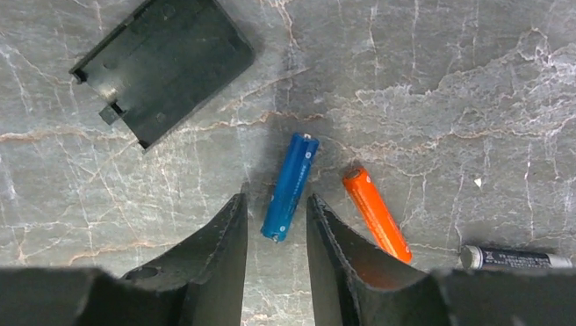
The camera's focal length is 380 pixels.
- Judging from the image, how far is the surface at [251, 236] from the surface at [54, 43]? I need it in cm.
- My estimate is 10.4 centimetres.
- From the camera, how far is the surface at [251, 236]? I need it in cm.
- The surface at [251, 236] sits about 15.8 centimetres away.
- Find the depth of the surface at [181, 276]. I need it in cm.
- Roughly 7.2 centimetres.
